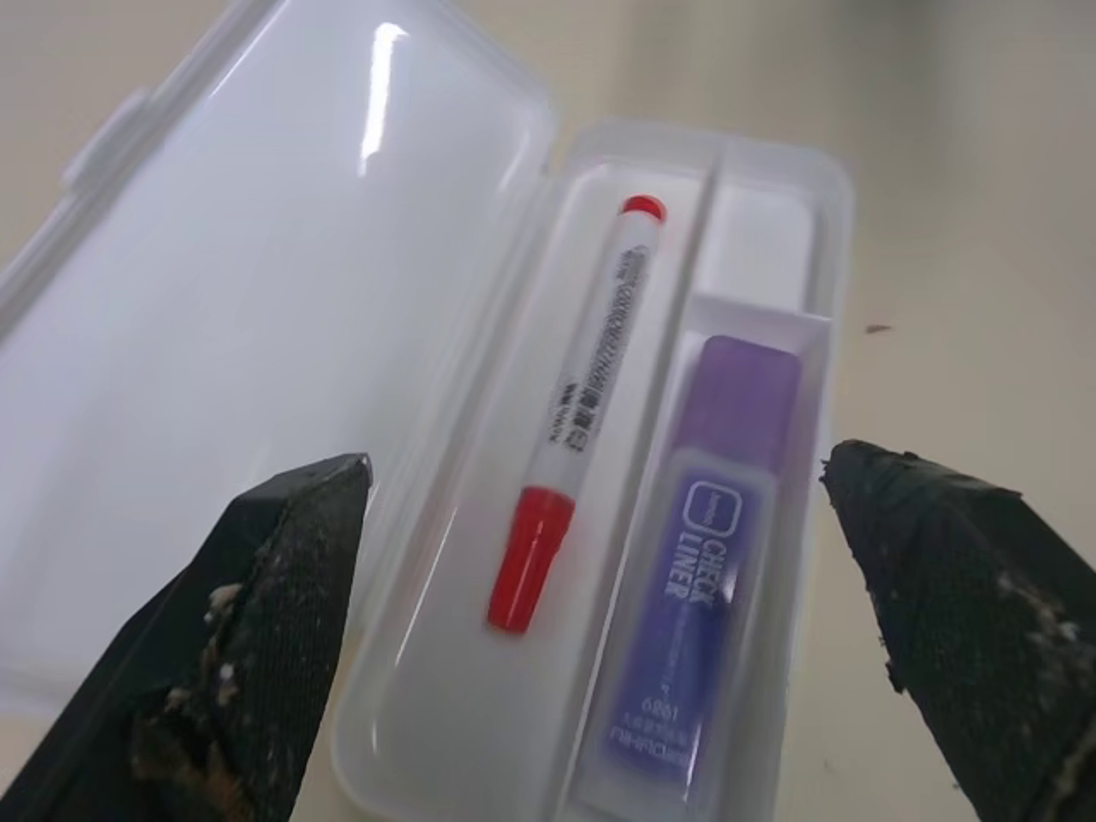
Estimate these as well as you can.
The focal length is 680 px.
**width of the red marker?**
approx. 14mm

